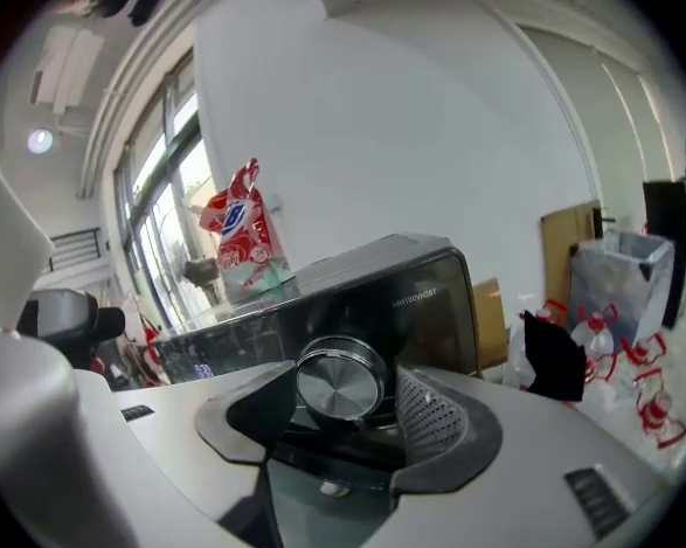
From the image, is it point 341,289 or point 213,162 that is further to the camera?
point 213,162

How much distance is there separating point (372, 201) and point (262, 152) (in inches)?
27.49

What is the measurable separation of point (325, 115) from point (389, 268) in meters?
1.031

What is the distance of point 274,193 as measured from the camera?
0.902 m

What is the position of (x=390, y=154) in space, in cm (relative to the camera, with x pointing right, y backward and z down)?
(22.4, -72.8, -55.8)

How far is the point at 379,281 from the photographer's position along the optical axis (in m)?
0.111

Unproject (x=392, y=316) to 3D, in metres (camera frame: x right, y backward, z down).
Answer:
(0.032, -0.112, 0.028)

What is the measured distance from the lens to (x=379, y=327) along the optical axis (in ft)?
0.376

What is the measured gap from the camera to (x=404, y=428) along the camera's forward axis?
0.245ft

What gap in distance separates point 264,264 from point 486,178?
0.992 m

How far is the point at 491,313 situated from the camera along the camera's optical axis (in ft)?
2.478

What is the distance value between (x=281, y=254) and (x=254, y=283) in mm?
75

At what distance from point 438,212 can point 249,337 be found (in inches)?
34.41

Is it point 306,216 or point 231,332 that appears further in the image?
point 306,216

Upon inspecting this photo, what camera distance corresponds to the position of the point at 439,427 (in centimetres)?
5.1

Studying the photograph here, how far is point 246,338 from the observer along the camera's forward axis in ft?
0.452

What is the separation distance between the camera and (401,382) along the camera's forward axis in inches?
3.31

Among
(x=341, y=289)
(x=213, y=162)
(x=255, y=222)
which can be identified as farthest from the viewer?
(x=213, y=162)

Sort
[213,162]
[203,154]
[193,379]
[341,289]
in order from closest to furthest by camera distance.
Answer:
[341,289] → [193,379] → [213,162] → [203,154]

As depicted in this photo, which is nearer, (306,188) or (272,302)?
(272,302)

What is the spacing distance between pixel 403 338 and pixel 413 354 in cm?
1.5

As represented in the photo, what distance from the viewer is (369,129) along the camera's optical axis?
2.342 ft

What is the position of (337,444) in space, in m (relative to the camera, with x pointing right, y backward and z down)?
(-0.005, -0.138, 0.175)
